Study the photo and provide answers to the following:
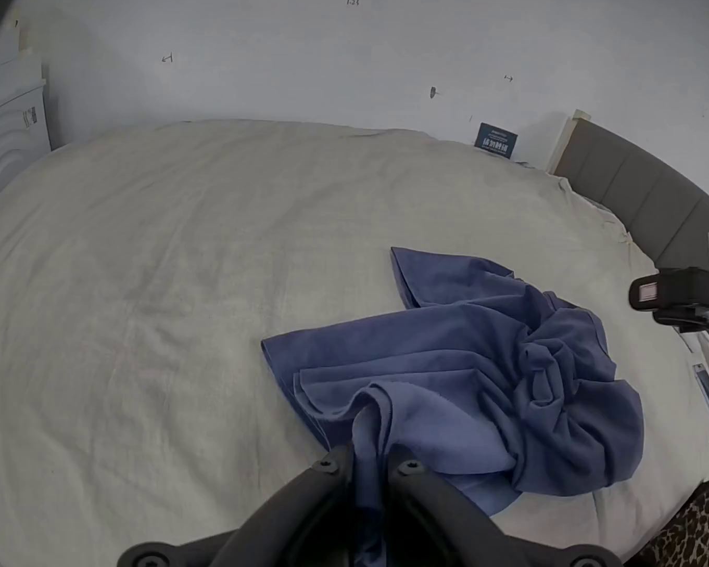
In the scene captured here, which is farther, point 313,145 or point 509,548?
point 313,145

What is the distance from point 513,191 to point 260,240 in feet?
2.059

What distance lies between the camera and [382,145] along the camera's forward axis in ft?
2.492

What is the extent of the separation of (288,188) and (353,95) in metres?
0.715

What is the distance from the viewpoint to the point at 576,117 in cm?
86.1

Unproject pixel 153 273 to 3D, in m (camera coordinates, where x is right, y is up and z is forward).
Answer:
(-0.225, 0.018, 0.283)

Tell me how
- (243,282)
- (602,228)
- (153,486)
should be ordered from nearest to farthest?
(153,486) < (243,282) < (602,228)

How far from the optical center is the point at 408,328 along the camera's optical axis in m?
0.252

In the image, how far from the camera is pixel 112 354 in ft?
0.673

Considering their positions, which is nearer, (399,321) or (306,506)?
(306,506)

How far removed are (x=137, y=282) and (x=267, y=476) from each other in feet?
0.815

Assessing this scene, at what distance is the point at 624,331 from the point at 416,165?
55.4cm

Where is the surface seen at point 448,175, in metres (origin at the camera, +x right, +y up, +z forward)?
(0.215, 0.258, 0.645)

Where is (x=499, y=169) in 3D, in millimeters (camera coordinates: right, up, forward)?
(446, 371, 815)

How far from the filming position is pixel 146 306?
9.85 inches

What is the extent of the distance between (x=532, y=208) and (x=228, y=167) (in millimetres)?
659

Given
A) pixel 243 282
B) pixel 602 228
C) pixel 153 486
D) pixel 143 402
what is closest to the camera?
pixel 153 486

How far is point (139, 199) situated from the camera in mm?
397

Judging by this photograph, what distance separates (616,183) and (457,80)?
2.166 feet

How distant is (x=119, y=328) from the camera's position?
0.743 ft

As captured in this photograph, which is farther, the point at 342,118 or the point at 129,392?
the point at 342,118

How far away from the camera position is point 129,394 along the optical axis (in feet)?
0.606

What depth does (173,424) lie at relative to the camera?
0.177 meters
